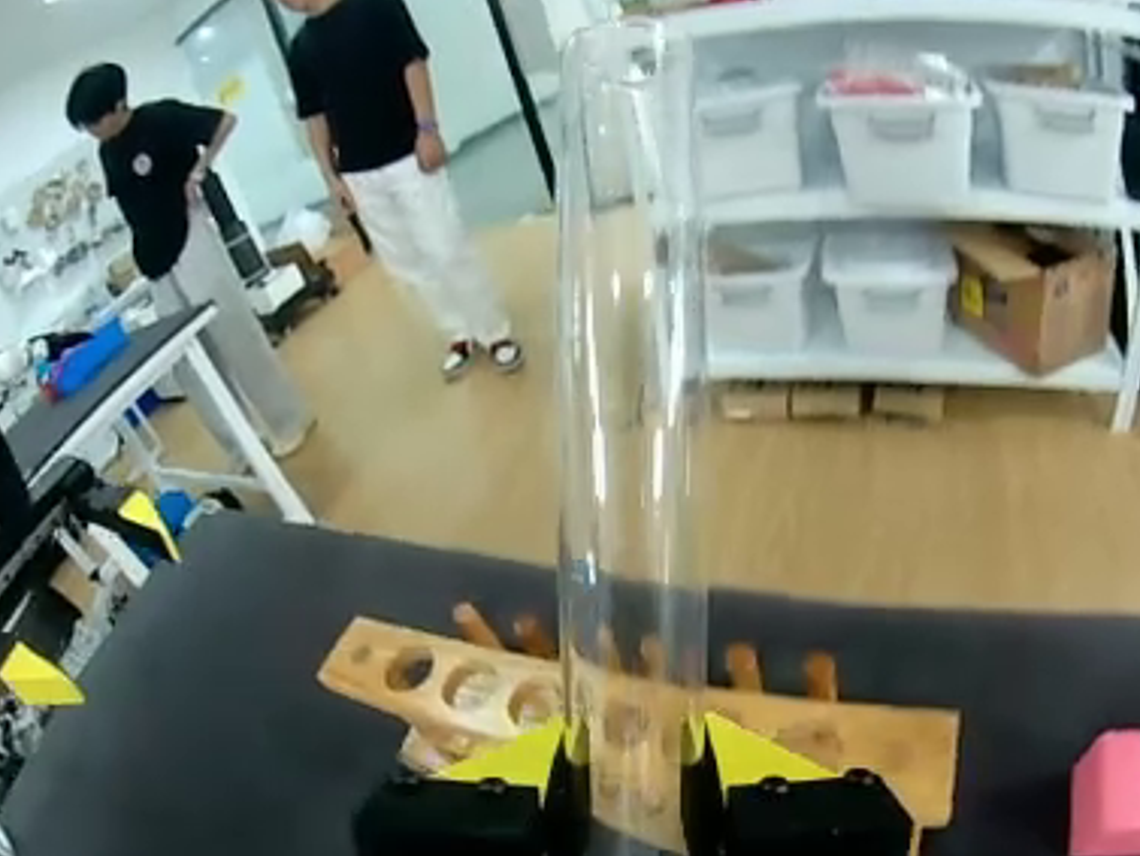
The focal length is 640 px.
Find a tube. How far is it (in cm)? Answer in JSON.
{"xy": [627, 225], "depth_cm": 9.9}
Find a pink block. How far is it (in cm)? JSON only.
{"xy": [1120, 812], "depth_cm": 16.2}
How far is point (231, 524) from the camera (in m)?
0.49
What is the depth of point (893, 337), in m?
1.38
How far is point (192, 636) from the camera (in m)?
0.39
